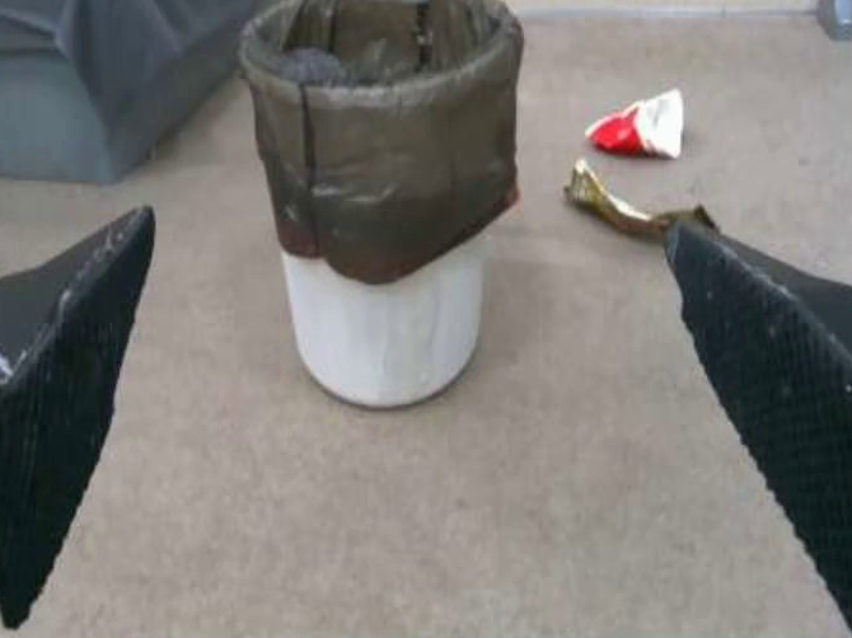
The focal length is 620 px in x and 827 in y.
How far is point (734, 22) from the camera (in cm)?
131.2
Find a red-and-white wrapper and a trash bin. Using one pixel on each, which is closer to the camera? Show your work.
Red-and-white wrapper: pixel (647, 127), depth ~ 91.7 cm
Trash bin: pixel (377, 245), depth ~ 49.6 cm
Compare the depths: 49.6 < 91.7
Closer to the camera: trash bin
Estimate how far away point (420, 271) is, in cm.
53.0
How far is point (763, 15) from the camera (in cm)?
132.2
